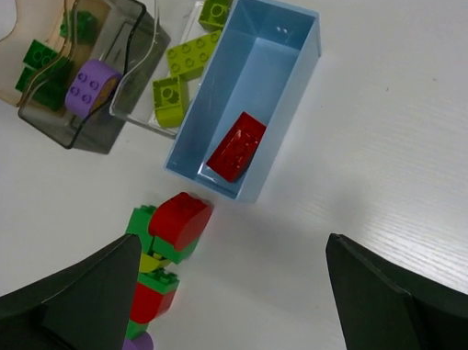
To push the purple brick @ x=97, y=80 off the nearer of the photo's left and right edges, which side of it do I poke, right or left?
Right
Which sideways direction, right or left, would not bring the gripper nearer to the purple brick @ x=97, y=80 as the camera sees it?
Right
